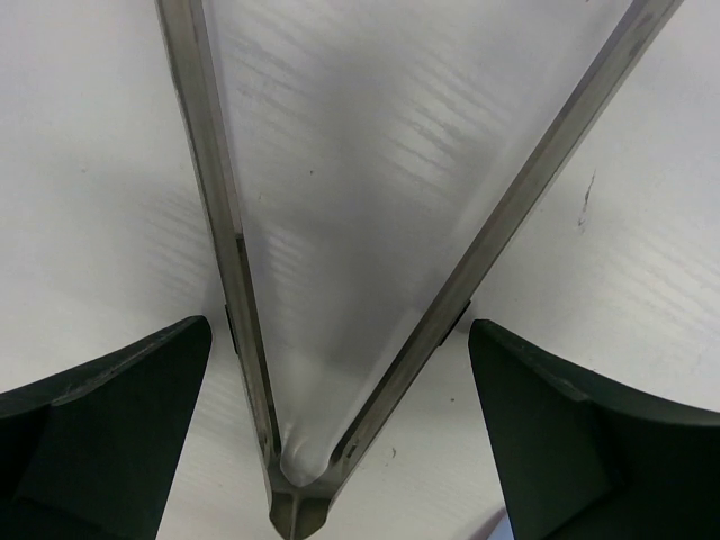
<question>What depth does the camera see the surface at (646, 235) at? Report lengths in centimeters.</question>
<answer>That's 13.9 centimeters.</answer>
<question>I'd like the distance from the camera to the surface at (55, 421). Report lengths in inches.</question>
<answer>Its depth is about 3.0 inches.</answer>
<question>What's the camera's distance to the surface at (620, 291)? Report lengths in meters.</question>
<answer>0.146 meters or so.</answer>
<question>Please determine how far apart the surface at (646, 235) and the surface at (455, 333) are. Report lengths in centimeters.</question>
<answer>It comes to 6.8 centimeters.</answer>
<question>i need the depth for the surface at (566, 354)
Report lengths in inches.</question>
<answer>Approximately 6.1 inches.</answer>
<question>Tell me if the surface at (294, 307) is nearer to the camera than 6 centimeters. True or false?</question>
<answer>False</answer>
